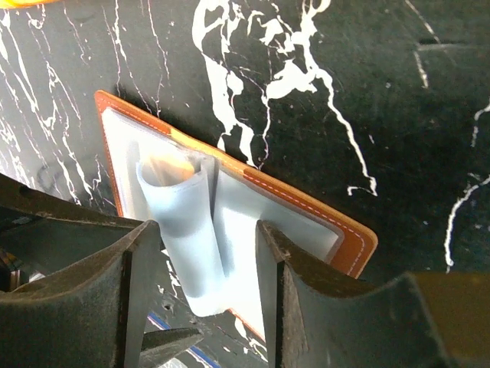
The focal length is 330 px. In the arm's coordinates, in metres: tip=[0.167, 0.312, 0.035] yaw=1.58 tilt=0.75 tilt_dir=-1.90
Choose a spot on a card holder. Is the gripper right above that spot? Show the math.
Card holder: at (249, 198)
Where the gripper would land: (226, 210)
Offset right in the image ≈ 0.012 m
Offset up in the image ≈ 0.012 m
Image right, in the arm's axes = (cos(yaw), sin(yaw)) = (cos(1.58), sin(1.58)) = (-0.009, 1.000)
Image up, in the arm's axes = (-sin(yaw), cos(yaw)) = (-1.000, -0.009)
Move = offset right × image right + offset up × image up = 0.012 × (-0.009, 1.000) + 0.012 × (-1.000, -0.009) = (-0.012, 0.012) m
Goal = tip + move = (0.167, 0.312) + (-0.012, 0.012) = (0.155, 0.324) m
Distance to move = √((-0.012)² + 0.012²) = 0.017 m
Lined up (within 0.02 m)? 0.017 < 0.02, so yes
